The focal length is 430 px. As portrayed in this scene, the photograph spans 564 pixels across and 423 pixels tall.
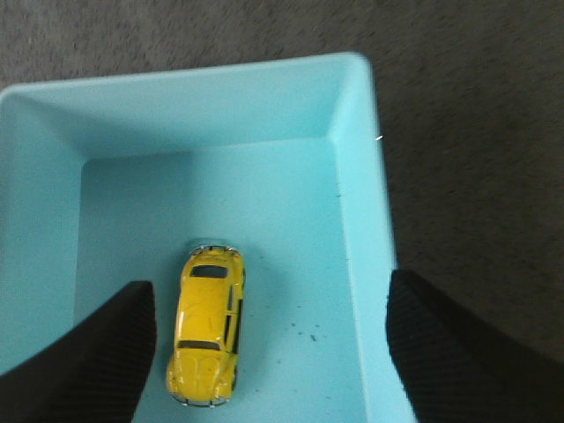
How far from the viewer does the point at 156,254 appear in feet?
1.176

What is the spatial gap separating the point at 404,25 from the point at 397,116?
98 millimetres

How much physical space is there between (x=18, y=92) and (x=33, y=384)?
28.0 cm

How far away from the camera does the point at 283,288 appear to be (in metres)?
0.346

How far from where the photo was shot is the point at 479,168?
0.373 meters

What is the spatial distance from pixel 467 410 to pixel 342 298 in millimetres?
273

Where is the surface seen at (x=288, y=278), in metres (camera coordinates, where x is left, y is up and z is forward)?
(-0.005, -0.069, 0.348)

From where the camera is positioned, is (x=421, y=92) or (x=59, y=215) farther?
(x=421, y=92)

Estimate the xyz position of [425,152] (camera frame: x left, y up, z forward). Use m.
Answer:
(-0.125, 0.035, 0.379)

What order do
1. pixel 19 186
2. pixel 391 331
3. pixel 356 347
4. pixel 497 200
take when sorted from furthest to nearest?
pixel 497 200 > pixel 356 347 > pixel 19 186 > pixel 391 331

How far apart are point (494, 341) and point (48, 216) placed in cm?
33.2

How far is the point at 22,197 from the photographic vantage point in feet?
0.994

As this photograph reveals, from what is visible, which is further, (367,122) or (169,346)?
(169,346)

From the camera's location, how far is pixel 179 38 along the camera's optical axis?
40.8 cm

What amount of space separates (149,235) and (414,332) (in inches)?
11.93

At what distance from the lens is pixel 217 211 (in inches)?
14.46

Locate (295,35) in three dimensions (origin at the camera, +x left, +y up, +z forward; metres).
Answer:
(-0.013, 0.149, 0.415)

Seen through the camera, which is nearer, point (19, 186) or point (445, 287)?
point (19, 186)

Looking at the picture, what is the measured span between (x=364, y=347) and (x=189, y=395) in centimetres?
12.9

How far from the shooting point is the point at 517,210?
361 millimetres

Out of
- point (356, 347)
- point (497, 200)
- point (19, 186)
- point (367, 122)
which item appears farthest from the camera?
point (497, 200)

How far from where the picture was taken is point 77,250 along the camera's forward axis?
1.193 feet

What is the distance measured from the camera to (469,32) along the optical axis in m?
0.413
